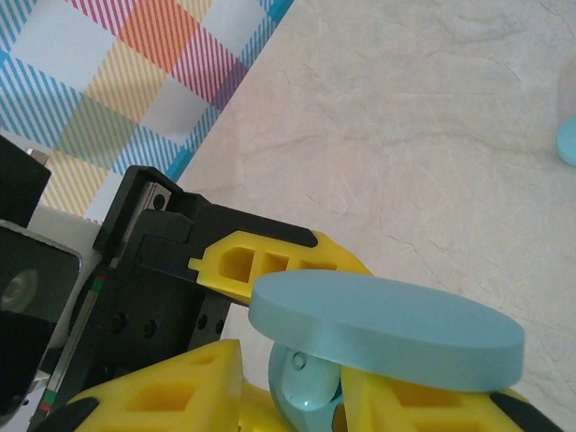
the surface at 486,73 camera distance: 36.4 centimeters.
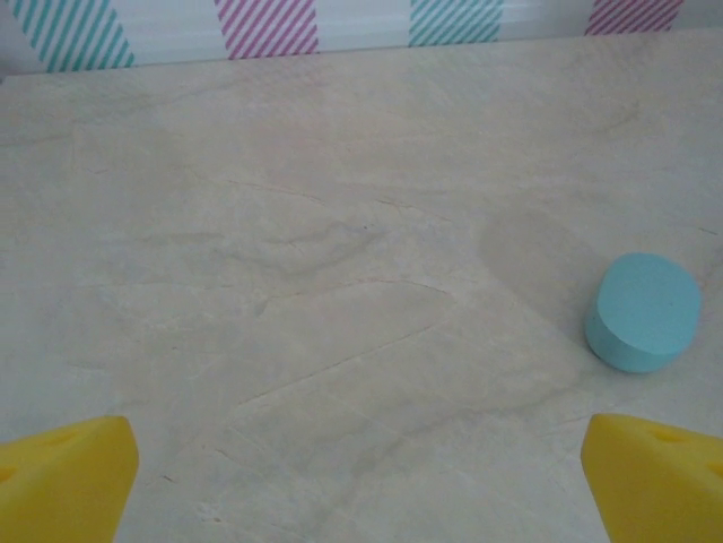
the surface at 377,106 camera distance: 35.3 centimeters.
